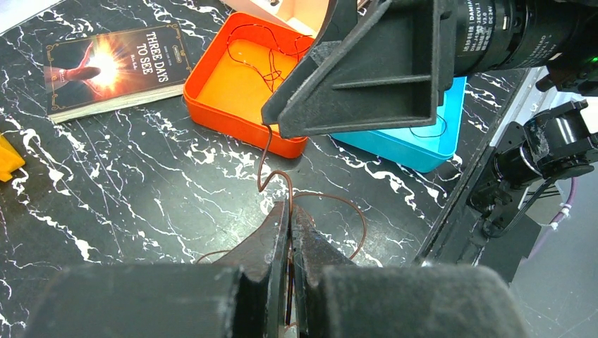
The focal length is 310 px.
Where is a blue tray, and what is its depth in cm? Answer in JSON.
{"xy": [420, 153], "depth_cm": 43.6}
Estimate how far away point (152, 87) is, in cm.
44.8
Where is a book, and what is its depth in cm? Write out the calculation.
Position in the image: (115, 70)
Opposite edges: (45, 85), (185, 54)
Span in the image = √((185 - 45)² + (85 - 54)²) = 143 px
Physical span ≈ 20.3 cm
Depth = focal length · physical span / span in the image = 310 · 20.3 / 143 = 44.0 cm
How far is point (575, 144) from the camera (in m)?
0.363
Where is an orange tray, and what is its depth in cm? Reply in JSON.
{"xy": [227, 91], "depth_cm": 48.1}
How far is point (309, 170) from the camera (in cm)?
45.3
